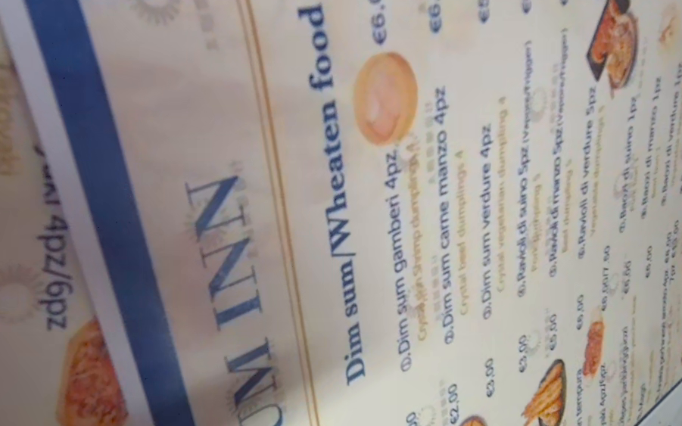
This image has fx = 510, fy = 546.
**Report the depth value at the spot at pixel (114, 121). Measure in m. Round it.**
0.09 meters from the camera.

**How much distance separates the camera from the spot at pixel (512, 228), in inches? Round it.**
Its depth is about 6 inches.

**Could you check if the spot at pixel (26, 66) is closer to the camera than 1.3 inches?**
no

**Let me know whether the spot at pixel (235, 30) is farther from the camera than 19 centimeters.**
no

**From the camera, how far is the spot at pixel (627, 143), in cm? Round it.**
It's roughly 20 centimeters from the lens.

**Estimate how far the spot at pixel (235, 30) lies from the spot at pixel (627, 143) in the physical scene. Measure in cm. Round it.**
16 centimeters

